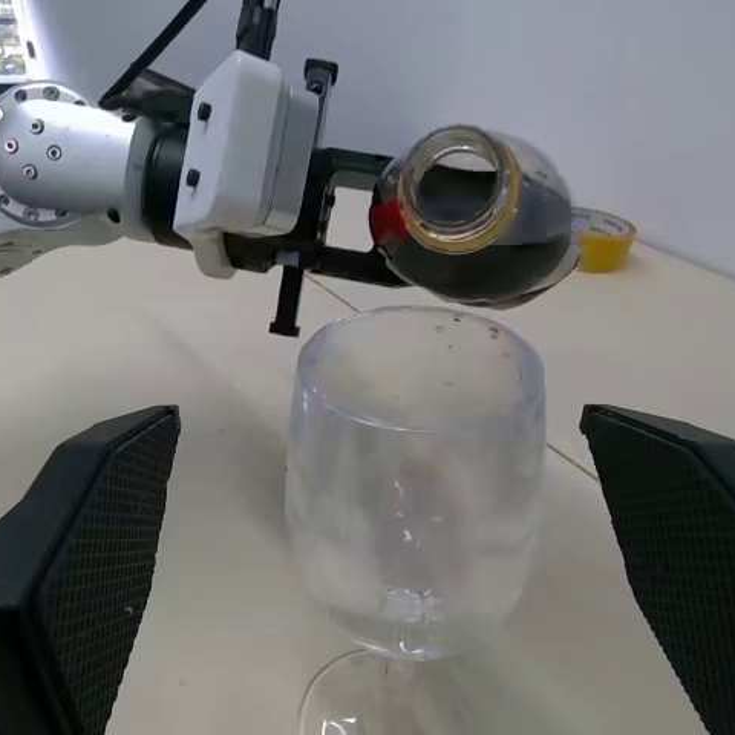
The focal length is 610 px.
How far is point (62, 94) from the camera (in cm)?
23.6
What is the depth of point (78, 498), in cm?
6.7
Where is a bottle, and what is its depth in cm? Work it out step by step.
Location: (454, 238)
Opposite edges: (457, 300), (498, 134)
Size in pixels = sqrt((498 - 457)^2 + (300 - 134)^2) = 171 px
Physical size: about 4.8 cm
Depth = focal length * physical size / size in pixels = 610 * 4.8 / 171 = 17.1 cm
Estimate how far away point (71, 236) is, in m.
0.250
